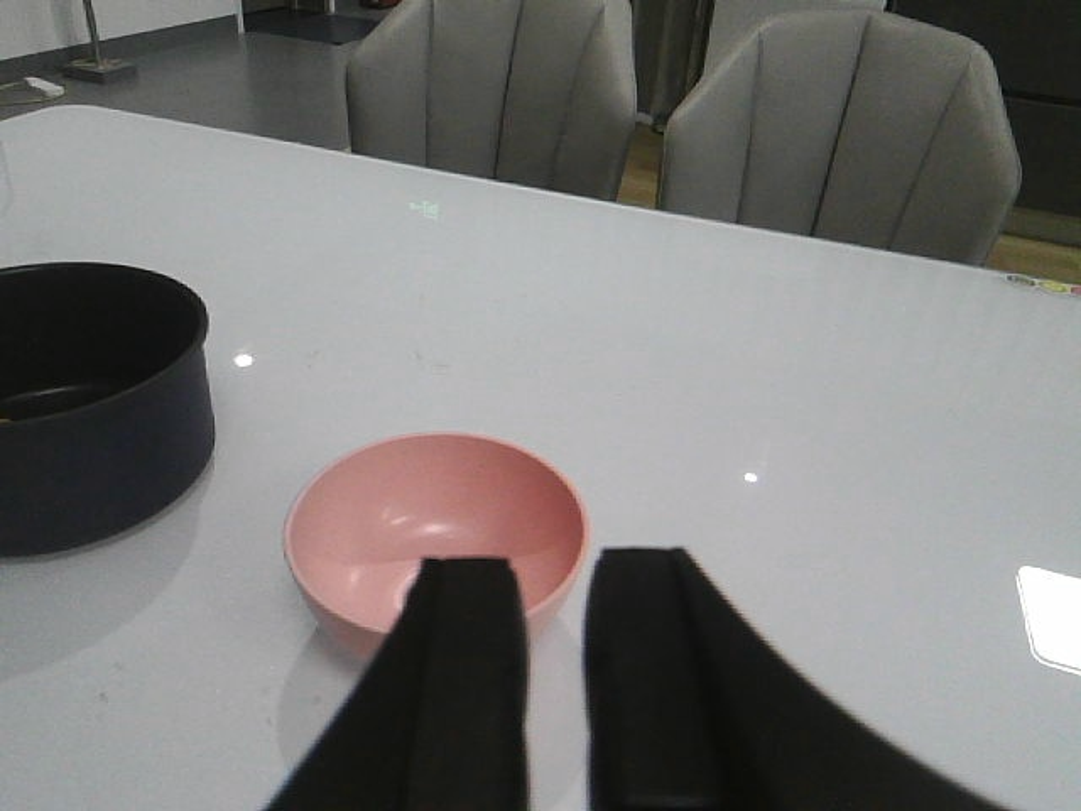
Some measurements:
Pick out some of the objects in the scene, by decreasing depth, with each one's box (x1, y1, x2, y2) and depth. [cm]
- gray chair: [346, 0, 635, 199]; 137.2 cm
- gray chair: [659, 10, 1020, 264]; 123.1 cm
- pink bowl: [285, 434, 588, 654]; 40.1 cm
- black pot: [0, 264, 215, 556]; 39.6 cm

